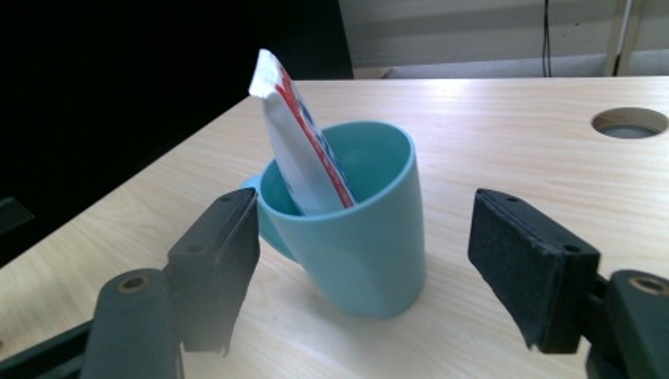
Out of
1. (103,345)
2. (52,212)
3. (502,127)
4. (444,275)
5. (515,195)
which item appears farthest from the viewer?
(52,212)

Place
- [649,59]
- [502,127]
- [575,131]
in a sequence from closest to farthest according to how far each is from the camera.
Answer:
1. [575,131]
2. [502,127]
3. [649,59]

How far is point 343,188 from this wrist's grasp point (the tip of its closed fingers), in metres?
0.07

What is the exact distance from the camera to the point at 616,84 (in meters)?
0.33

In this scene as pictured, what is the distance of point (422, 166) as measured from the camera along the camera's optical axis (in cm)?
32.6

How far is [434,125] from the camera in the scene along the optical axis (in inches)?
14.74

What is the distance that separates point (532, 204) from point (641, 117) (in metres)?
0.14

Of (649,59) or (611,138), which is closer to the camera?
(611,138)

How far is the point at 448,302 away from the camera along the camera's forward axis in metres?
0.21

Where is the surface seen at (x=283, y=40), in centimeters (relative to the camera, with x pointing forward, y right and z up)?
(114.0, -16.9, 49.6)

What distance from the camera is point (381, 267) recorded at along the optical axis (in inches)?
7.15

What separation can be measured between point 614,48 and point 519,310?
4.714ft

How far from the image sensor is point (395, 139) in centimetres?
19.8

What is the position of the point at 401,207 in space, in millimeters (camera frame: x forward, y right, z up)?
(165, 33, -9)

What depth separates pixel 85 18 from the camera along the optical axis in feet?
2.46

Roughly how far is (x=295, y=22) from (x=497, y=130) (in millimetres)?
1025

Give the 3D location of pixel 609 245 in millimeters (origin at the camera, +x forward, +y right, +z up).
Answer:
(210, 171, -35)

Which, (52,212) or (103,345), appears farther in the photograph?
(52,212)

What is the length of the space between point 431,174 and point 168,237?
27.5 cm

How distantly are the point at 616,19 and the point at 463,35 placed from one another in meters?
0.49

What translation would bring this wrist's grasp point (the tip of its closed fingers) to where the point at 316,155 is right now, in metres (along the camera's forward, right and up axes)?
(0.046, -0.017, 0.022)

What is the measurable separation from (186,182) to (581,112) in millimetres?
444

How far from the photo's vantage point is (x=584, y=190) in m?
0.25

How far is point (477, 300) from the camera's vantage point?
208mm

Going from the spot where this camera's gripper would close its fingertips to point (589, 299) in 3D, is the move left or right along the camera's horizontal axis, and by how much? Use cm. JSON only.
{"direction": "right", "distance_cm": 4.1}

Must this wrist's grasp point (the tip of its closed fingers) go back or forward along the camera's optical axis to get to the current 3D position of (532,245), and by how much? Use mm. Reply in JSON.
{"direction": "back", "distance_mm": 40}

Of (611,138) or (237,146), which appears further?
(237,146)
